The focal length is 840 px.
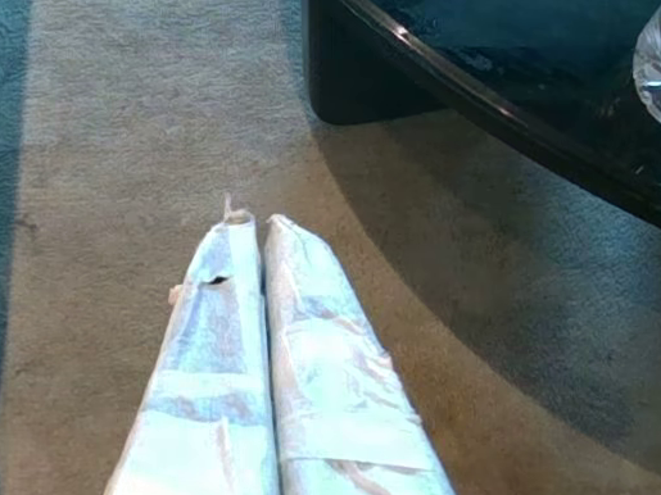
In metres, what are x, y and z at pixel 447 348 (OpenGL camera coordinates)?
(0.101, -0.093, -0.781)

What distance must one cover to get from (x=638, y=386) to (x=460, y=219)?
217 millimetres

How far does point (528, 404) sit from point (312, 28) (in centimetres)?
38.2

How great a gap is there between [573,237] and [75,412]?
0.50 m

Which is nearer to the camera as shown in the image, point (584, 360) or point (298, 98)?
point (584, 360)

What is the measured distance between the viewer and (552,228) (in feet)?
2.79

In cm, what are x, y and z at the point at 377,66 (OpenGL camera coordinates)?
(3.8, 16.2, -77.6)

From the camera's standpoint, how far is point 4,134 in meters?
0.80

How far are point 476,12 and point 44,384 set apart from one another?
51.1cm

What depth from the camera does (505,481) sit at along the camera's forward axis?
2.419 ft

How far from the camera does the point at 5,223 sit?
764 mm

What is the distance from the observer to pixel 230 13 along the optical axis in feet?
2.97

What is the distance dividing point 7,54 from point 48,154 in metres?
0.14

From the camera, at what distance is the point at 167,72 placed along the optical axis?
86.1cm

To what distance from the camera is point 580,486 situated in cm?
74.7

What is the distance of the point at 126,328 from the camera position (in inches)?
29.09

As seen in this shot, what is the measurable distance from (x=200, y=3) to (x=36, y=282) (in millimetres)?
364

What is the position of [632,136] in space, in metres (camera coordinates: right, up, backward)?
(0.115, 0.043, -0.353)

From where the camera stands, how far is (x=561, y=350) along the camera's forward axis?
797 mm
